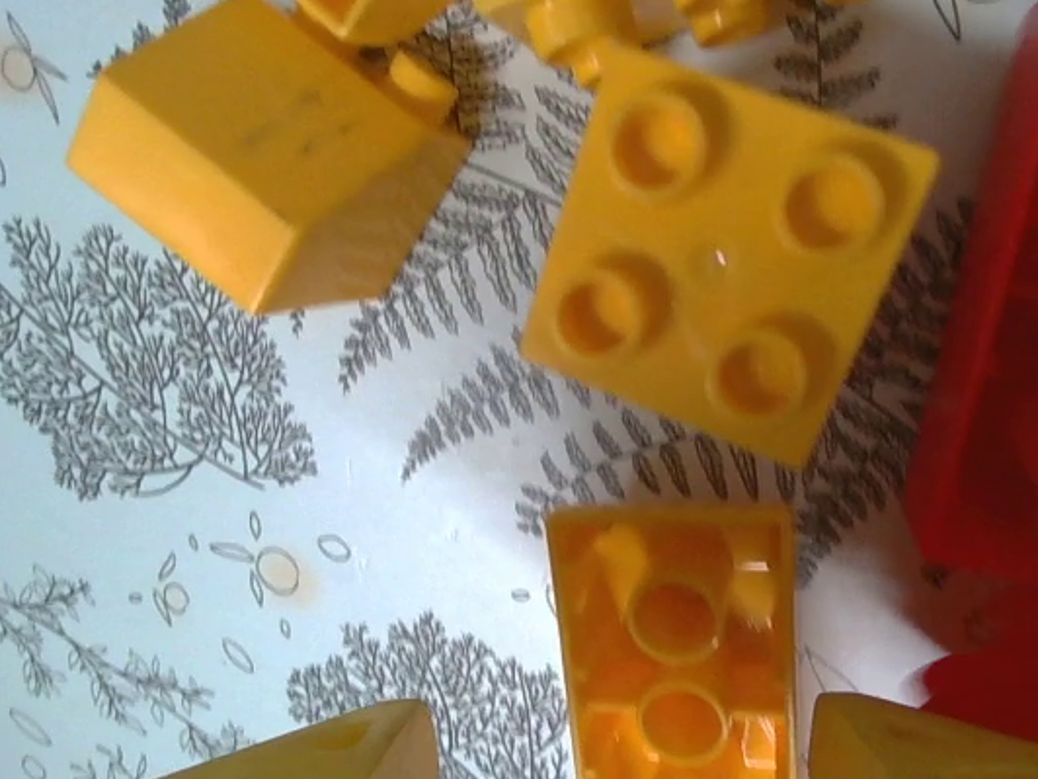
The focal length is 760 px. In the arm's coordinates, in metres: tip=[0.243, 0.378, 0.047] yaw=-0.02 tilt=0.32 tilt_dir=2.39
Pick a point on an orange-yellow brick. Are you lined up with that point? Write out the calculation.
Orange-yellow brick: pixel (676, 598)
Spot straight below the gripper: (639, 691)
Offset right in the image ~ 0.005 m
Offset up in the image ~ 0.013 m
Image right, in the arm's axes = (cos(yaw), sin(yaw)) = (cos(-0.02), sin(-0.02)) = (1.000, -0.020)
Image up, in the arm's axes = (-sin(yaw), cos(yaw)) = (0.020, 1.000)
Move = offset right * image right + offset up * image up = 0.005 * (1.000, -0.020) + 0.013 * (0.020, 1.000) = (0.005, 0.013) m
Goal = tip + move = (0.243, 0.378) + (0.005, 0.013) = (0.248, 0.391) m
Distance to move = sqrt(0.005**2 + 0.013**2) = 0.014 m
Lined up (within 0.02 m)? 0.014 < 0.02, so yes
